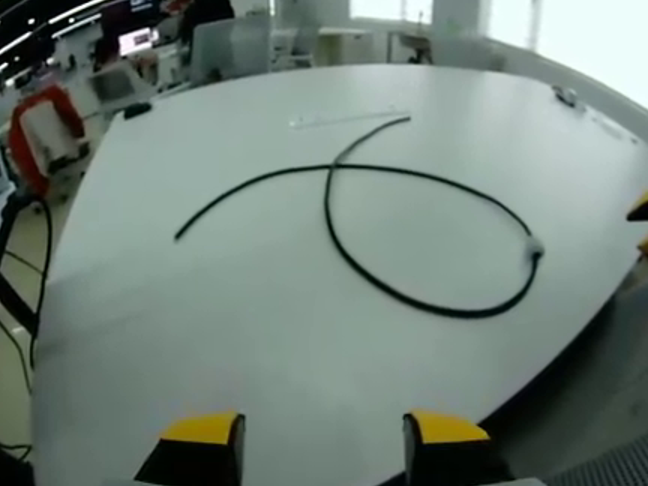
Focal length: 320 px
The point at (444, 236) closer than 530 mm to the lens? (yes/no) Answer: Yes
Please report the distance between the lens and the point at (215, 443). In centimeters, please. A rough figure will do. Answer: About 8 cm from the camera.
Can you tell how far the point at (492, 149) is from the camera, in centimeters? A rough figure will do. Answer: I'd say 56 cm.
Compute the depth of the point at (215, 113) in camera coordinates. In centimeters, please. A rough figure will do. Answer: The depth is 71 cm.
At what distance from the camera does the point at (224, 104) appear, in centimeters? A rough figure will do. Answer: I'd estimate 77 cm.
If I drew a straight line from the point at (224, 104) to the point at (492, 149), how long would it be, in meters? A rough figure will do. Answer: 0.67 m
